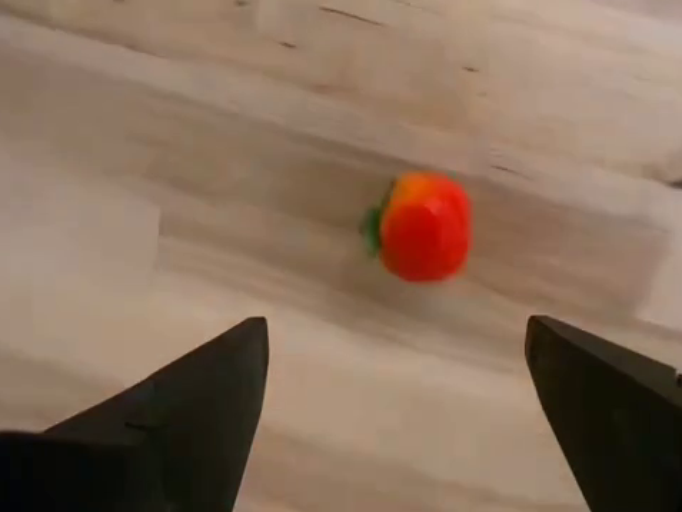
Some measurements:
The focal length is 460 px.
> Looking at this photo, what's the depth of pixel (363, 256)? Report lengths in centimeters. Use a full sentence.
Pixel (363, 256) appears at a camera distance of 16.1 centimeters.
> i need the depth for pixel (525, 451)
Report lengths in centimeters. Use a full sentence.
The estimated depth of pixel (525, 451) from the camera is 17.2 centimeters.
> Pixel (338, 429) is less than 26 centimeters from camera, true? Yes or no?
yes
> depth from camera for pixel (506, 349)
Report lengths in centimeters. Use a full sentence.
Pixel (506, 349) has a depth from the camera of 16.3 centimeters.
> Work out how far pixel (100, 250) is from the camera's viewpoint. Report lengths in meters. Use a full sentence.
Pixel (100, 250) appears at a camera distance of 0.172 meters.
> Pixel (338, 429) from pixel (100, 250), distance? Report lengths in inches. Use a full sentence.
Pixel (100, 250) lies at a distance from pixel (338, 429) of about 4.3 inches.
